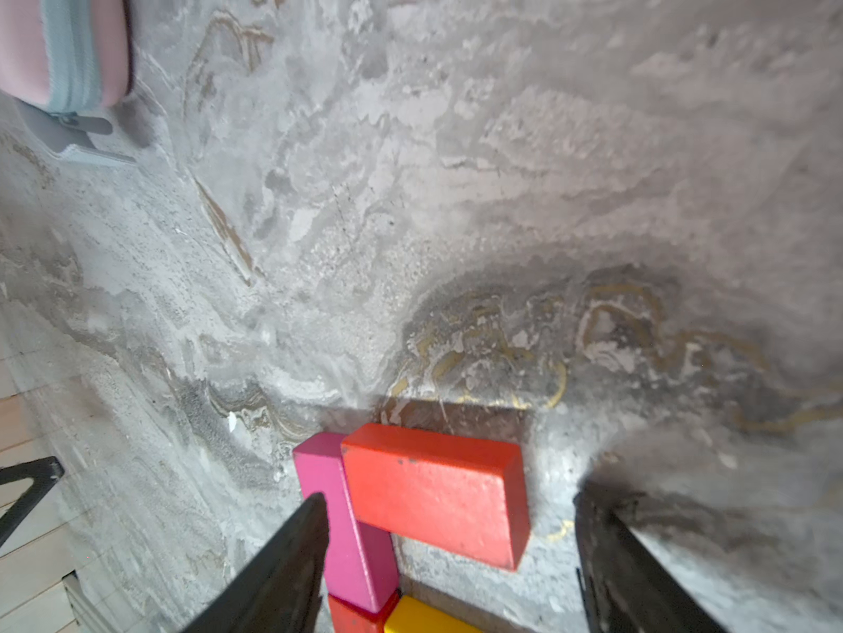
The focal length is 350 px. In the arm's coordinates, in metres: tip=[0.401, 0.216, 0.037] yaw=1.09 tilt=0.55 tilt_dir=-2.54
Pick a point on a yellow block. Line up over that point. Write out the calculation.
Yellow block: pixel (413, 612)
Where the gripper would land: (466, 501)
Offset right in the image ≈ -0.030 m
Offset up in the image ≈ -0.068 m
Image right, in the arm's axes = (cos(yaw), sin(yaw)) = (cos(1.09), sin(1.09)) = (0.462, 0.887)
Image up, in the arm's axes = (-sin(yaw), cos(yaw)) = (-0.887, 0.462)
Move = offset right × image right + offset up × image up = -0.030 × (0.462, 0.887) + (-0.068) × (-0.887, 0.462) = (0.046, -0.058) m
Target = tip + move = (0.401, 0.216) + (0.046, -0.058) = (0.447, 0.158) m
Length of the move = √(0.046² + (-0.058)²) = 0.074 m
Already lined up (within 0.02 m)? 0.074 ≥ 0.02, so no
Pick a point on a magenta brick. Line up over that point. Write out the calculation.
Magenta brick: pixel (360, 565)
Where the gripper would land: (466, 501)
Offset right in the image ≈ -0.045 m
Offset up in the image ≈ -0.045 m
Image right, in the arm's axes = (cos(yaw), sin(yaw)) = (cos(1.09), sin(1.09)) = (0.462, 0.887)
Image up, in the arm's axes = (-sin(yaw), cos(yaw)) = (-0.887, 0.462)
Move = offset right × image right + offset up × image up = -0.045 × (0.462, 0.887) + (-0.045) × (-0.887, 0.462) = (0.019, -0.061) m
Target = tip + move = (0.401, 0.216) + (0.019, -0.061) = (0.420, 0.155) m
Length of the move = √(0.019² + (-0.061)²) = 0.064 m
Already lined up (within 0.02 m)? 0.064 ≥ 0.02, so no
